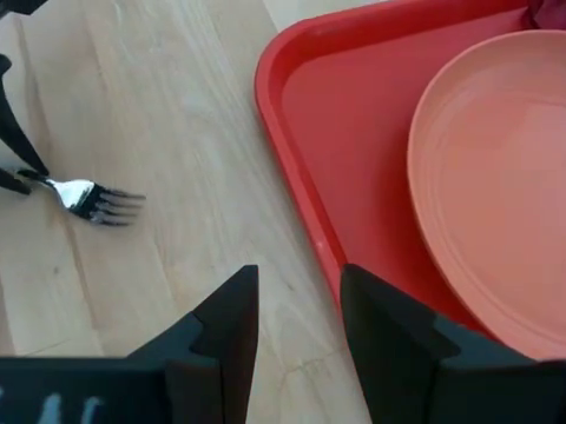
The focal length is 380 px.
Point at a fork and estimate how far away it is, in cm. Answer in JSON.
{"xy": [109, 206], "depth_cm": 24.5}
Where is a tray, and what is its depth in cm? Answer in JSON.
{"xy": [349, 65], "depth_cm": 29.2}
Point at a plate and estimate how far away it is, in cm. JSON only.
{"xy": [522, 137], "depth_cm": 27.6}
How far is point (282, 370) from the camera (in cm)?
22.3
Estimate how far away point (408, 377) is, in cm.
6.6
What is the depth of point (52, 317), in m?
0.22
